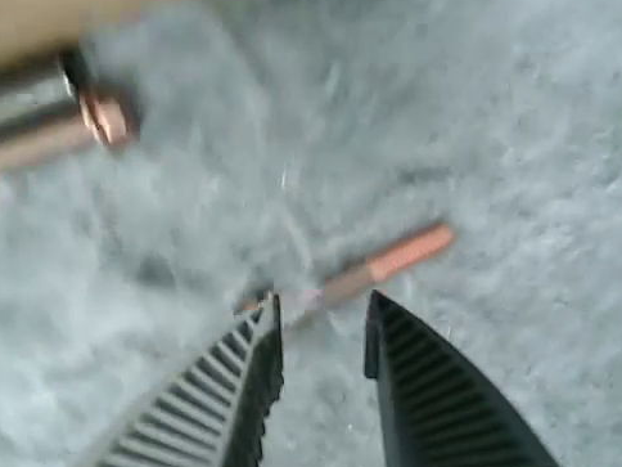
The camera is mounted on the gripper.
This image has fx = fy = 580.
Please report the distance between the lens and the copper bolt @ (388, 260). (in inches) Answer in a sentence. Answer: The estimated depth of the copper bolt @ (388, 260) from the camera is 7.0 inches.
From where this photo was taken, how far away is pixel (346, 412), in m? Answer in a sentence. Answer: From the lens, pixel (346, 412) is about 0.194 meters away.
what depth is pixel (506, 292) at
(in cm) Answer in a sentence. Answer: The estimated depth of pixel (506, 292) from the camera is 18.1 centimeters.
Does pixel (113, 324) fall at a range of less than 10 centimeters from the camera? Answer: No.
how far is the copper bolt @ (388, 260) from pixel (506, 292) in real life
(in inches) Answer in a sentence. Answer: Going straight from pixel (506, 292) to the copper bolt @ (388, 260) covers 1.6 inches.
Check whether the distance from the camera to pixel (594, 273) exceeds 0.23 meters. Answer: No.
